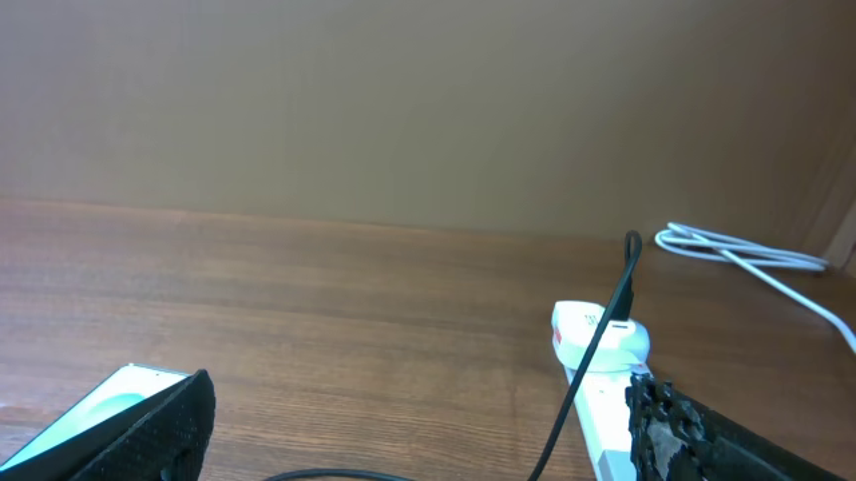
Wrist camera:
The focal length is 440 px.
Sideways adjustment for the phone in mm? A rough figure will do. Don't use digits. left two hundred twenty-two millimetres
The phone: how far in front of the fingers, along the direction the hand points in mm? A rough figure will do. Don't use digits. one hundred eighty-four millimetres
